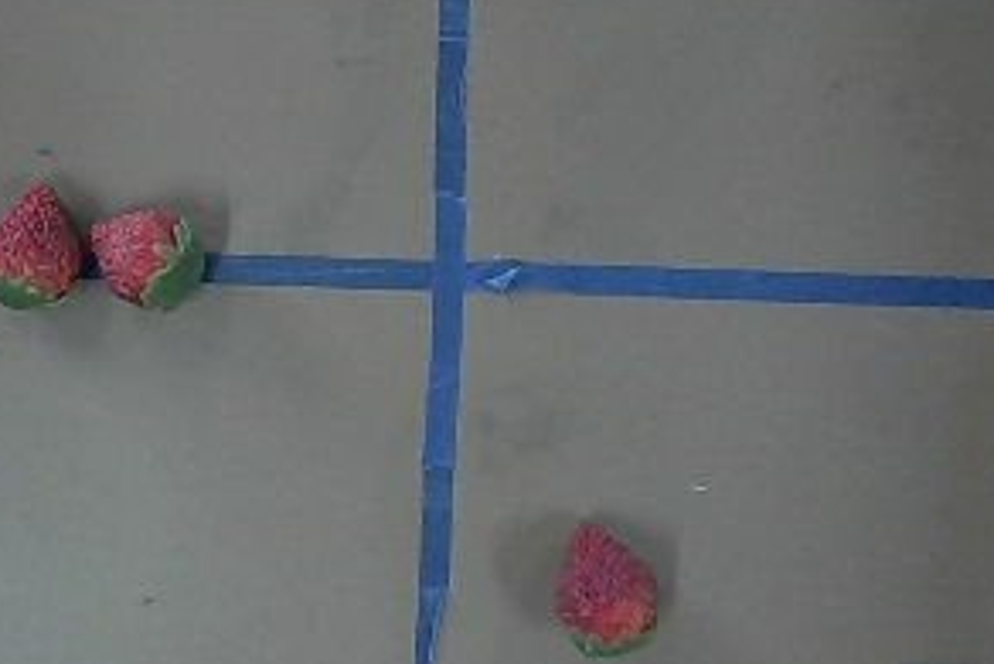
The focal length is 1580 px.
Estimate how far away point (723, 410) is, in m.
0.510
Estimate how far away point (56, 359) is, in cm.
51.1
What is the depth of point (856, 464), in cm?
51.0
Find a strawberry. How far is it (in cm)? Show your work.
Pixel: (604, 594)
Edges: (605, 529), (605, 655)
Apparent size = 655 - 529 = 126 px
Physical size ~ 3.9 cm
Depth = focal length * physical size / apparent size = 1580 * 3.9 / 126 = 48.9 cm
